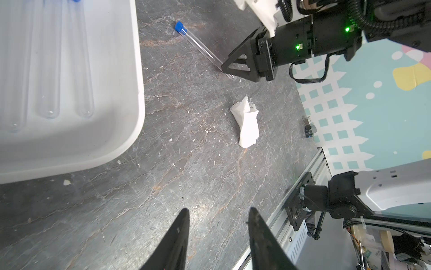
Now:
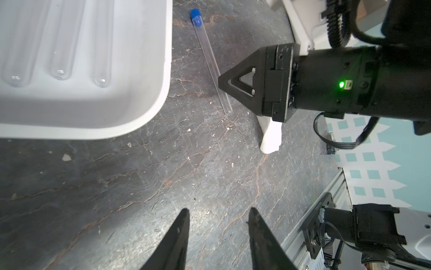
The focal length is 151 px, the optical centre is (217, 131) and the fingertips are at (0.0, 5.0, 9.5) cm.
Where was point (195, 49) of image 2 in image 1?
[168, 65]
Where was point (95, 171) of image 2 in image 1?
[92, 189]
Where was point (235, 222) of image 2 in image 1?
[221, 211]
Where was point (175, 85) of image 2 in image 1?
[153, 102]
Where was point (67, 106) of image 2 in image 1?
[60, 139]
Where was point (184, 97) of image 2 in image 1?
[163, 111]
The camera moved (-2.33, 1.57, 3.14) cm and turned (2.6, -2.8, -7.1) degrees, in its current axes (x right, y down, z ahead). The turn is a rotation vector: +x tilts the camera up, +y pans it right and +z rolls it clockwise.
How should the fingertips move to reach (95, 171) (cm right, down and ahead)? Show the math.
Same point in image 1: (92, 189)
Lens distortion: small
With the camera's turn undone = (92, 189) rotated by (-2.6, 2.8, 7.1) degrees = (96, 179)
Disparity in y = 179 - 171 = 8 px, too small to triangulate
Depth by eye ≈ 13.3 cm
Right of the camera ≈ -10.8 cm
Down from the camera ≈ 3.3 cm
Offset = (right, down, depth) - fingertips = (-10.8, 3.3, 13.3) - (0.0, 5.0, 9.5) = (-10.8, -1.7, 3.8) cm
Would the fingertips close on that exact spot? no
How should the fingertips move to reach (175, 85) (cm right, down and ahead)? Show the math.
Same point in image 1: (153, 102)
Lens distortion: small
With the camera's turn undone = (153, 102) rotated by (-2.6, 2.8, 7.1) degrees = (166, 102)
Disparity in y = 102 - 85 = 17 px
Pixels from centre = 102 - 131 = -29 px
Depth = (focal length * move down - pixels from centre * move ahead) / disparity = (151 * 1.57 - (-29) * 3.14) / 17 = (237.07 - (-91.06)) / 17 = 328.13 / 17 = 19.3 cm
Right of the camera ≈ -5.3 cm
Down from the camera ≈ -5.5 cm
Offset = (right, down, depth) - fingertips = (-5.3, -5.5, 19.3) - (0.0, 5.0, 9.5) = (-5.3, -10.5, 9.8) cm
Would the fingertips close on that exact spot? no
